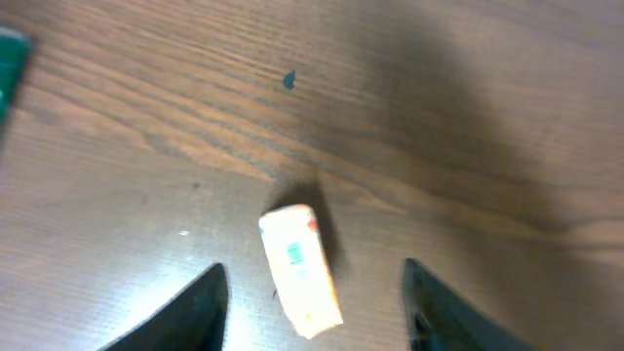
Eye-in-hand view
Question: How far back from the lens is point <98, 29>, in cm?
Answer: about 23.9 cm

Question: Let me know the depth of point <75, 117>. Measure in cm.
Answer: about 22.7 cm

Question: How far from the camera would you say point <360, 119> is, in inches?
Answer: about 10.0 in

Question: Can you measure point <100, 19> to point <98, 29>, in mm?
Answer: about 9 mm

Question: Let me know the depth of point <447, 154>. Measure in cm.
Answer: about 25.8 cm

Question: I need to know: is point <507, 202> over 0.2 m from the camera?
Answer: yes

